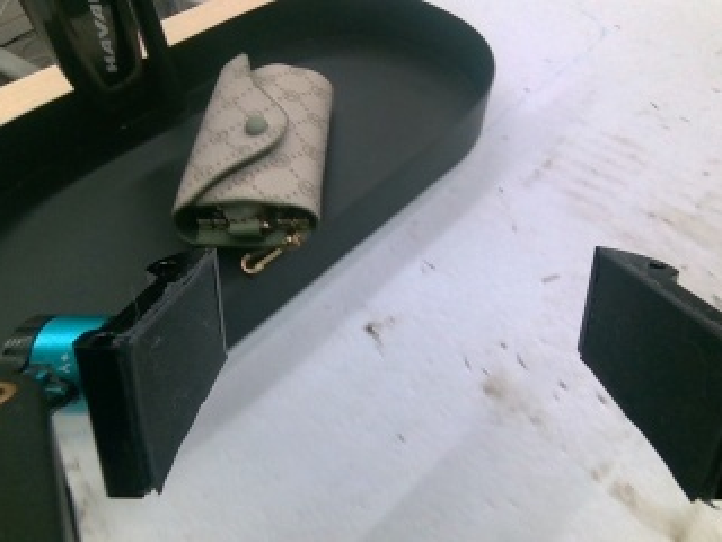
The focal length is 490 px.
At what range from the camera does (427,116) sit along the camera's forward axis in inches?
10.79

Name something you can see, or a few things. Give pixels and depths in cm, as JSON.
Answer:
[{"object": "pouch", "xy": [256, 147], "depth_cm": 20.8}]

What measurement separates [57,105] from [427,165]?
18.0 centimetres

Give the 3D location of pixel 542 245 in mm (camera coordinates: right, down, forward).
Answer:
(82, -12, 220)

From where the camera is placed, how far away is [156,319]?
76 millimetres

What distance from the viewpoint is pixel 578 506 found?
15.6 cm

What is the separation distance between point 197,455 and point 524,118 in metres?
0.238

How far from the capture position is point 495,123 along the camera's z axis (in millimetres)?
274

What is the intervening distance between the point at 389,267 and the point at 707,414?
147mm

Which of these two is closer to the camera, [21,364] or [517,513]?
[21,364]

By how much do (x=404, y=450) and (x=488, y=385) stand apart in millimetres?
40

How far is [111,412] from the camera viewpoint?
0.229ft

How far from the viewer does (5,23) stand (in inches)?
61.31

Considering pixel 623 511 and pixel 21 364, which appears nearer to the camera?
pixel 21 364

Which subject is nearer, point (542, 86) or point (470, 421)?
point (470, 421)

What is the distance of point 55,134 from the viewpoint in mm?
240

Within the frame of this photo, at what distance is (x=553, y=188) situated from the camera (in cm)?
24.2

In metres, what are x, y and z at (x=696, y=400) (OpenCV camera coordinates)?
(0.051, 0.020, 0.075)
